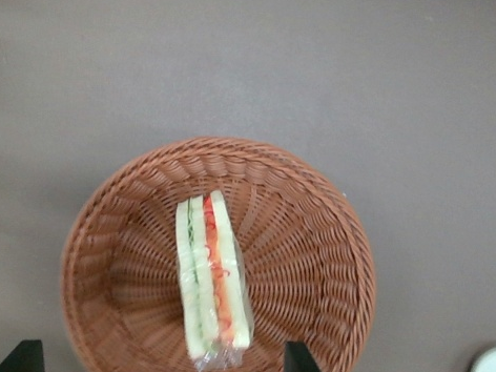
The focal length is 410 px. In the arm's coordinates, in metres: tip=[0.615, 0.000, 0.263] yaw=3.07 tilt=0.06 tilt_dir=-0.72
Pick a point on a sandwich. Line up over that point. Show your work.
Sandwich: at (213, 281)
Spot straight below the gripper: (191, 250)
Error right in the picture ≈ 0.019 m
Error up in the picture ≈ -0.021 m
Picture right, in the arm's axes = (cos(yaw), sin(yaw)) = (cos(3.07), sin(3.07)) = (-0.997, 0.072)
Picture up, in the arm's axes = (-sin(yaw), cos(yaw)) = (-0.072, -0.997)
Move = error right × picture right + error up × picture up = 0.019 × (-0.997, 0.072) + (-0.021) × (-0.072, -0.997) = (-0.017, 0.022) m
Target = tip + move = (0.615, 0.000) + (-0.017, 0.022) = (0.598, 0.022) m
Length of the move = √((-0.017)² + 0.022²) = 0.028 m
Lined up already (within 0.02 m)? 0.028 ≥ 0.02, so no
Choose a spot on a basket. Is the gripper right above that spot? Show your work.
Basket: at (309, 273)
Spot straight below the gripper: (191, 250)
Error right in the picture ≈ 0.116 m
Error up in the picture ≈ -0.040 m
Picture right, in the arm's axes = (cos(yaw), sin(yaw)) = (cos(3.07), sin(3.07)) = (-0.997, 0.072)
Picture up, in the arm's axes = (-sin(yaw), cos(yaw)) = (-0.072, -0.997)
Move = error right × picture right + error up × picture up = 0.116 × (-0.997, 0.072) + (-0.040) × (-0.072, -0.997) = (-0.113, 0.048) m
Target = tip + move = (0.615, 0.000) + (-0.113, 0.048) = (0.502, 0.048) m
Length of the move = √((-0.113)² + 0.048²) = 0.123 m
Lined up (within 0.02 m)? 0.123 ≥ 0.02, so no
